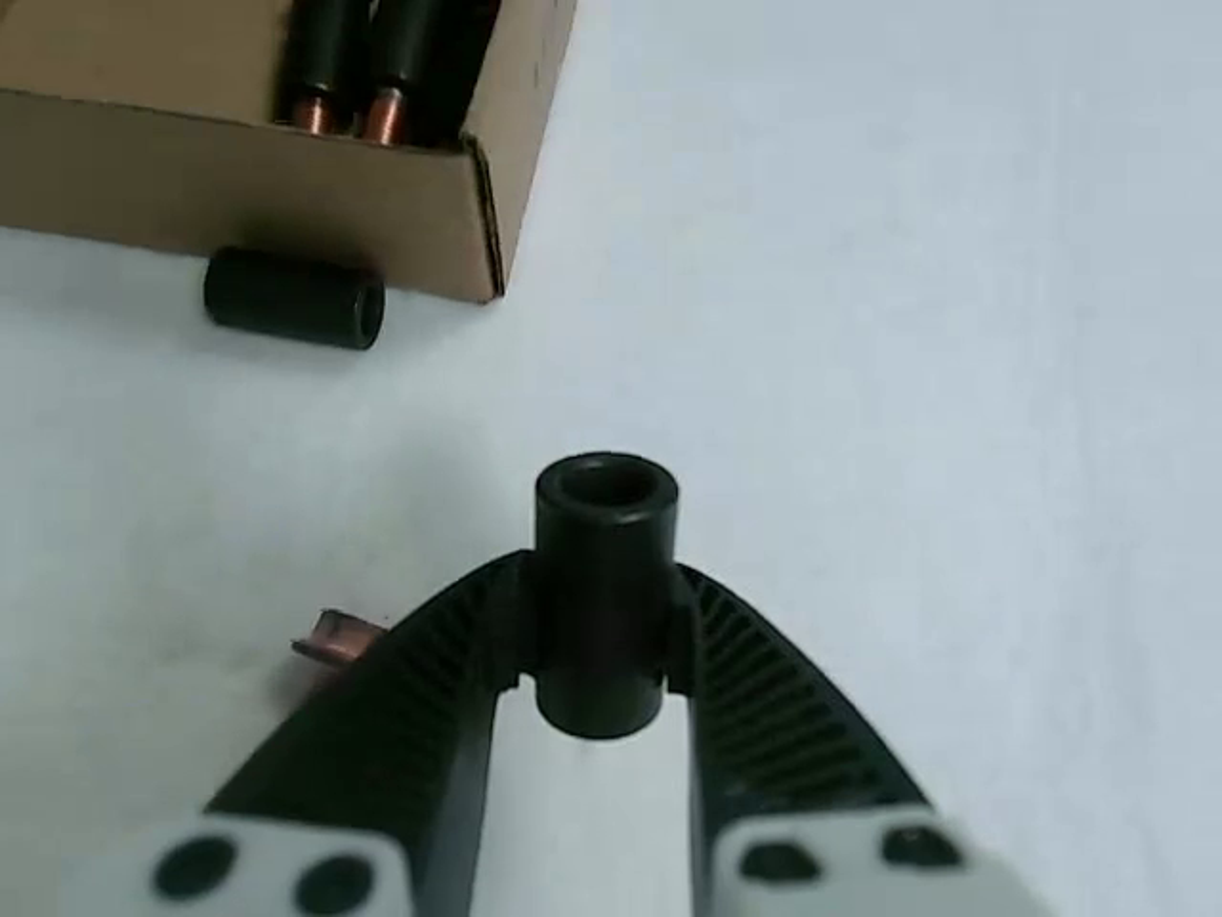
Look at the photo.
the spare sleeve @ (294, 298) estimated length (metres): 0.037
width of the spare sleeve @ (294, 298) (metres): 0.018
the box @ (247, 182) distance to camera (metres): 0.172
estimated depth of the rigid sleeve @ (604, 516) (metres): 0.115
